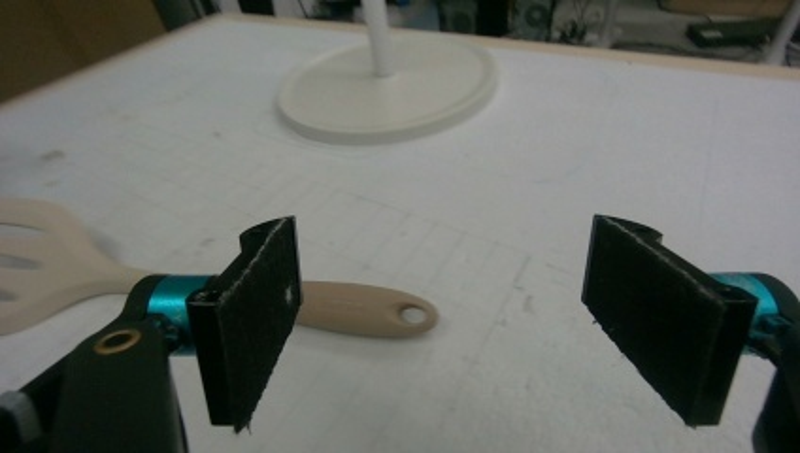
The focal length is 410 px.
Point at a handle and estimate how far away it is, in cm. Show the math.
Location: (351, 308)
Opposite edges: (365, 335), (370, 286)
Apparent size = sqrt((370 - 365)**2 + (335 - 286)**2) = 49 px
True size ~ 2.3 cm
Distance from the camera = focal length * true size / apparent size = 410 * 2.3 / 49 = 19.2 cm
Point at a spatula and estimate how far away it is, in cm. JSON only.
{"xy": [57, 270], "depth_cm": 23.7}
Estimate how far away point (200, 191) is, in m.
0.305
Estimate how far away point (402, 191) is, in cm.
27.6
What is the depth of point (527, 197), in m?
0.258
